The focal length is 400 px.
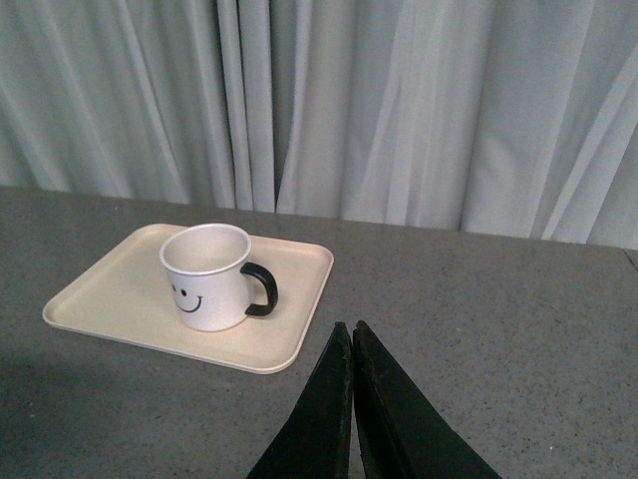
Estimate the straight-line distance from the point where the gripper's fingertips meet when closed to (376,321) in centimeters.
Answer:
35.1

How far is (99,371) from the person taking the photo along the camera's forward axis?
0.386m

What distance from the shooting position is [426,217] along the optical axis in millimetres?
614

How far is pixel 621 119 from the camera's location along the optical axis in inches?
17.65

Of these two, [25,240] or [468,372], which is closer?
[468,372]

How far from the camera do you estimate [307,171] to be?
2.027 ft

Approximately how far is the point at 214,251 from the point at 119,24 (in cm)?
35.6

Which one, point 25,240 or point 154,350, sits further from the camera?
point 25,240

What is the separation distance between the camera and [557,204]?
53.0 centimetres

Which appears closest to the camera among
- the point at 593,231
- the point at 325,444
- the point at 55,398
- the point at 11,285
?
the point at 325,444

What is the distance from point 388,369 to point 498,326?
402 millimetres

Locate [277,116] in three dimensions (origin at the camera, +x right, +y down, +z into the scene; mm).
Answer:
(-61, -188, 581)

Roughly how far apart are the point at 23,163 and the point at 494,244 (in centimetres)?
86.1

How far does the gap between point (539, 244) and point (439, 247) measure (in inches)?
5.80

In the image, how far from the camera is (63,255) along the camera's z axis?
1.850ft

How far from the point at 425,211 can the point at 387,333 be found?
9.80 inches

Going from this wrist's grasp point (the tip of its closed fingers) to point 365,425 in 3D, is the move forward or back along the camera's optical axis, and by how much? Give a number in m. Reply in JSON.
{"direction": "back", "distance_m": 0.018}

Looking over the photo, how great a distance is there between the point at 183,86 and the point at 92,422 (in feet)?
1.521

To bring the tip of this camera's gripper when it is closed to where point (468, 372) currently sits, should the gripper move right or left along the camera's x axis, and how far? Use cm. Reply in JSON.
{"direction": "right", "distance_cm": 13.5}

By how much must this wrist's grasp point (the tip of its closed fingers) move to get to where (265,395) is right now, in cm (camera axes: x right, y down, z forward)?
(-5.7, 11.5, 26.1)

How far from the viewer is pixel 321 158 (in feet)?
1.975

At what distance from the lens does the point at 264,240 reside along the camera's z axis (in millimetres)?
576

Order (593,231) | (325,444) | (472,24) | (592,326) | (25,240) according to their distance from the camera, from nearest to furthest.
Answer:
(325,444)
(592,326)
(472,24)
(593,231)
(25,240)

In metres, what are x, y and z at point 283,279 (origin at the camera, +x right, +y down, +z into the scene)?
(-0.046, 0.045, 0.510)

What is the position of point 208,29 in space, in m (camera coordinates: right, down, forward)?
(-0.145, -0.282, 0.518)

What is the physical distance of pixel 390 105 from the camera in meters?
0.500

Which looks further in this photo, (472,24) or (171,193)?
(171,193)
